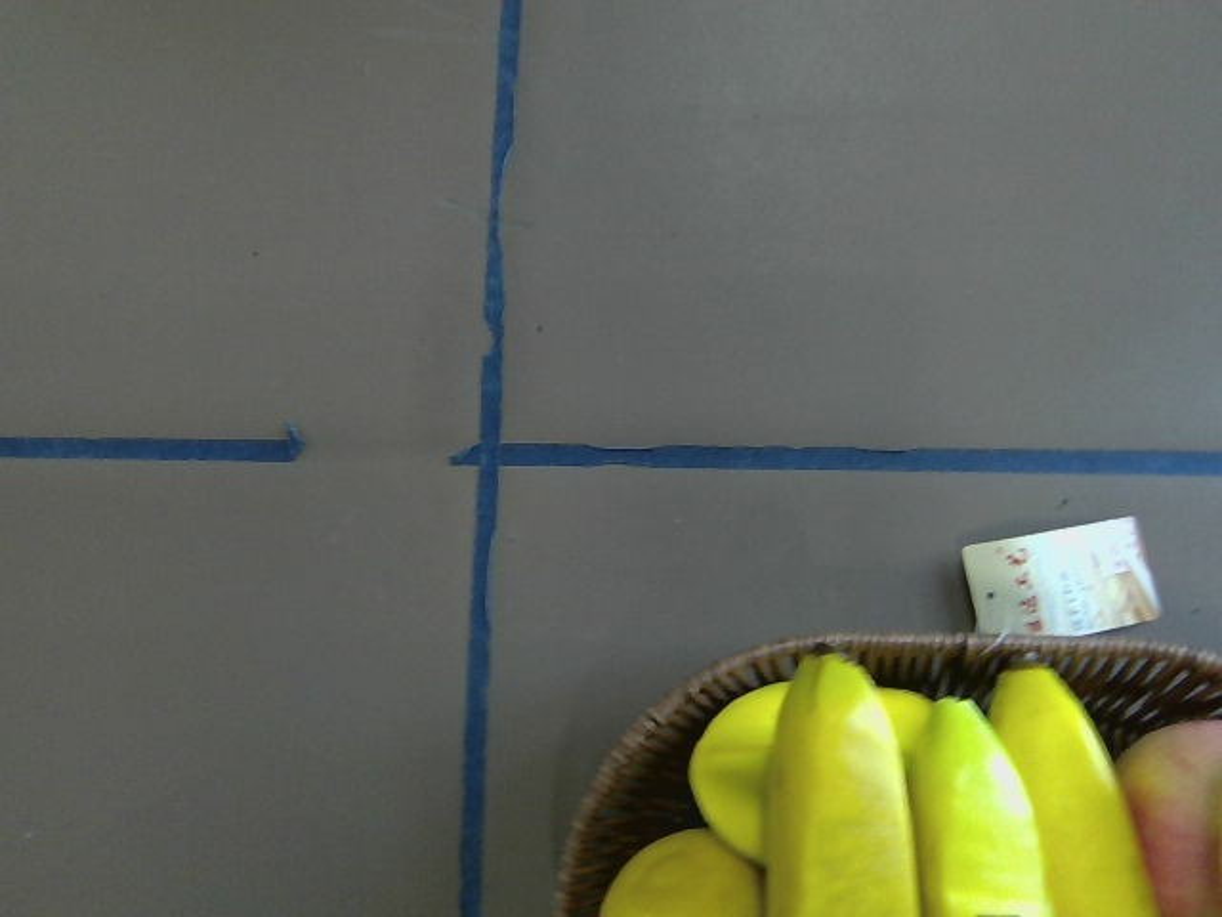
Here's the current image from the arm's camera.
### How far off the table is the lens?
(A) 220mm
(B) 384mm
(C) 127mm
B

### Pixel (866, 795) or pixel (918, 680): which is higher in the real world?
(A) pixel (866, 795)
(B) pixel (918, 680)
A

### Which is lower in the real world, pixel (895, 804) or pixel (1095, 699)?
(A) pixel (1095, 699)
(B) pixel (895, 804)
A

